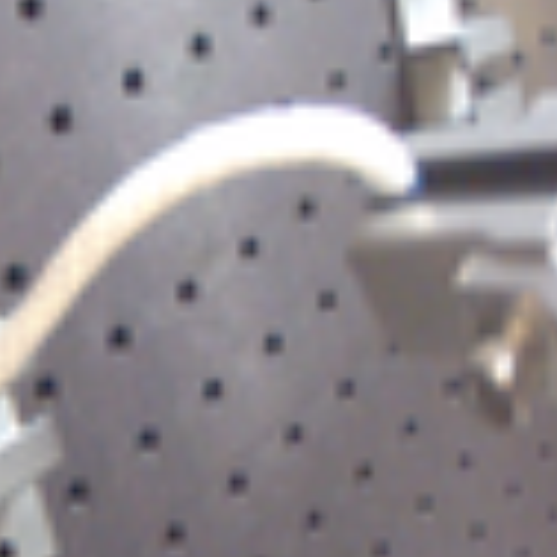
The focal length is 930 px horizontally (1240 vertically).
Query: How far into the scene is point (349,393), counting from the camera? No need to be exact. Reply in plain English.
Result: About 13 in from the camera.
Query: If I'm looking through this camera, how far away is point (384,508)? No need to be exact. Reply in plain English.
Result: Somewhere near 13 in.
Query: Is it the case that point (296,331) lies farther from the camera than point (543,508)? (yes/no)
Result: no
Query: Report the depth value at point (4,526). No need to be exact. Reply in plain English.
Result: Roughly 9 in.
